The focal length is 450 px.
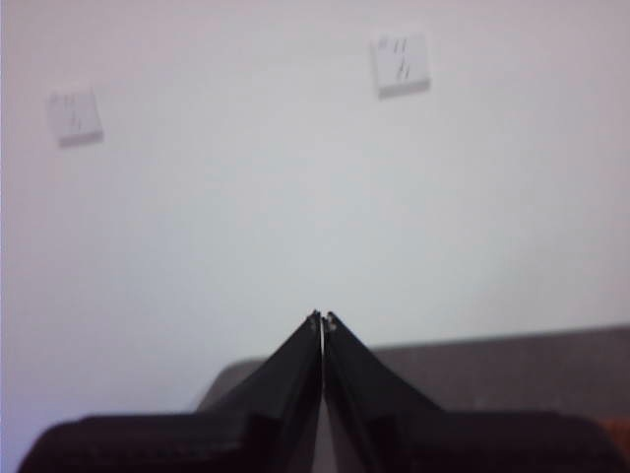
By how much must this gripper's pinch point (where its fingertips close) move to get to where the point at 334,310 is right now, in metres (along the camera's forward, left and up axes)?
(0.686, -0.022, -0.109)

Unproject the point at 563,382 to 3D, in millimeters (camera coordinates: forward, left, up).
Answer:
(670, -359, -217)

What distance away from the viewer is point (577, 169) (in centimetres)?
73.8

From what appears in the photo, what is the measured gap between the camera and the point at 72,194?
0.80 metres

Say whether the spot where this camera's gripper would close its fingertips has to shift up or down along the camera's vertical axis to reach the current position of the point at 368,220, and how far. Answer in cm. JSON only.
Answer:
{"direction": "up", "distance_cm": 5.6}

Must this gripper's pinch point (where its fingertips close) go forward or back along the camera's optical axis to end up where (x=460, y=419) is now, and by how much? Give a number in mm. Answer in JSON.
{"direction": "back", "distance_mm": 76}

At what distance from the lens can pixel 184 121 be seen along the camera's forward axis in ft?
2.48

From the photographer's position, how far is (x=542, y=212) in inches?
29.79

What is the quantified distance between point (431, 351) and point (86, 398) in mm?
679

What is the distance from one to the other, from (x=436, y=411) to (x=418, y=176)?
70.6cm

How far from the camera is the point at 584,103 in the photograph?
71.8 cm

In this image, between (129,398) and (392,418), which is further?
(129,398)

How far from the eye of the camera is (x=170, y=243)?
80.8 centimetres

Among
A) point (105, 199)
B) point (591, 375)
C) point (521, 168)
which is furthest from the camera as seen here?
point (105, 199)

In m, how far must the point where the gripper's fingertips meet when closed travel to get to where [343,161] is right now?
0.65

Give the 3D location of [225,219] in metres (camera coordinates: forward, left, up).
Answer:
(0.792, 0.171, 0.032)

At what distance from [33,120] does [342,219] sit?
1.819 ft

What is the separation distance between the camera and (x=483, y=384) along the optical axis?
692 millimetres

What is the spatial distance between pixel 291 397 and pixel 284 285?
0.73 m

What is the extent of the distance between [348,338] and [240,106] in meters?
0.69

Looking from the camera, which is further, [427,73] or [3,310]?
[3,310]

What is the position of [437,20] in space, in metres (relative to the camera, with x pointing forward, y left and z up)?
(0.704, -0.180, 0.340)

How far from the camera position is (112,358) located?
2.838ft

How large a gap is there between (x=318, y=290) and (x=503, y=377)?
1.095 ft

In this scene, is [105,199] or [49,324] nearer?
[105,199]

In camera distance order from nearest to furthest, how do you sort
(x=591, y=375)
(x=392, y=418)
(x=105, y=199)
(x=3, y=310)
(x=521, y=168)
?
1. (x=392, y=418)
2. (x=591, y=375)
3. (x=521, y=168)
4. (x=105, y=199)
5. (x=3, y=310)

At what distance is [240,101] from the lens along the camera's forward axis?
0.74m
